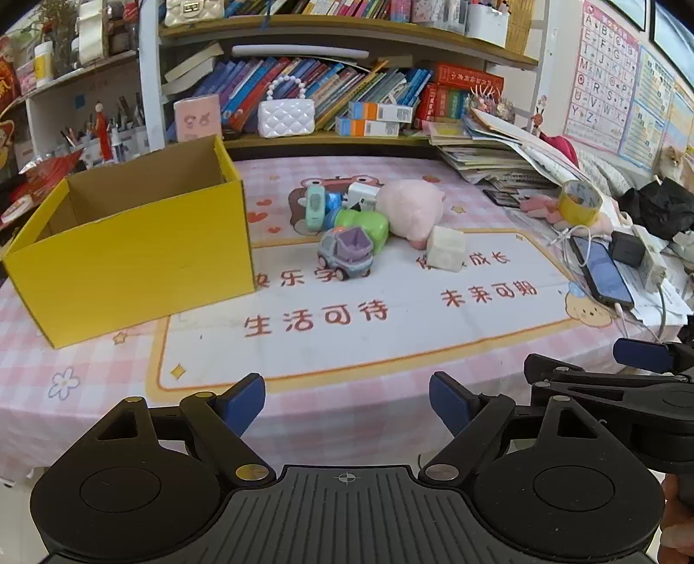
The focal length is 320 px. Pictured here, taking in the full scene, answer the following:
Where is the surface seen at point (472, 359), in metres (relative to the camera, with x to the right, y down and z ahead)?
(0.109, 0.053, 0.268)

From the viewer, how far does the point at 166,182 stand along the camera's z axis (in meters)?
0.374

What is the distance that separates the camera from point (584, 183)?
0.455 meters

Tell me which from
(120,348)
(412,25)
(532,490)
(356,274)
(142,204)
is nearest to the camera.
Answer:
(532,490)

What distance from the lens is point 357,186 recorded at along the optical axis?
0.428m

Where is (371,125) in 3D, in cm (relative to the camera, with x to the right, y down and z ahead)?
(5.0, -40.0, 66.6)

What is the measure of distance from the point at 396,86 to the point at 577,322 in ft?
2.181

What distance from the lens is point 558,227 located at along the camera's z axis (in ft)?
1.540

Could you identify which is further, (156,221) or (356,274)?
(356,274)

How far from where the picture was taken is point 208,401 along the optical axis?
9.8 centimetres

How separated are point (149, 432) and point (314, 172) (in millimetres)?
580

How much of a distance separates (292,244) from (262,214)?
9.3cm

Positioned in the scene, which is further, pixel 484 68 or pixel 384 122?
pixel 484 68

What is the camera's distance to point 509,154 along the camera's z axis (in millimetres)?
552

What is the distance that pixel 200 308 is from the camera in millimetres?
290

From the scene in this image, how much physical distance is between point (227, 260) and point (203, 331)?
0.067m

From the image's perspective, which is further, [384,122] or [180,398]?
[384,122]

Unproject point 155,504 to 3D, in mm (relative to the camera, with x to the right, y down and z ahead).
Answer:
(-37, 39, 45)

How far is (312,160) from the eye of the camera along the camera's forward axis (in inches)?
24.82

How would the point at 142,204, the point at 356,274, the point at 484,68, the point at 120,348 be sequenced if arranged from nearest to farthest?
the point at 120,348
the point at 356,274
the point at 142,204
the point at 484,68

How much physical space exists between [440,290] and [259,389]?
0.251m

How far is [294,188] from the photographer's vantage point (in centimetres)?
51.9

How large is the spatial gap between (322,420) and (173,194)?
0.364m
